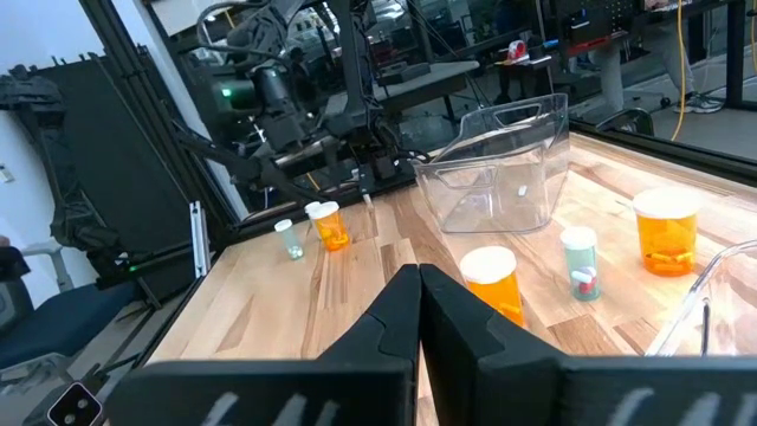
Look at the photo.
Relative to the gripper, the pale teal bottle seen at x=580, y=236 is on the right.
To get to the spot where the pale teal bottle seen at x=580, y=236 is, the white cap seen at x=487, y=264 should go, by the camera's axes, 3.1 inches to the right, 0.9 inches up and 0.0 inches forward.
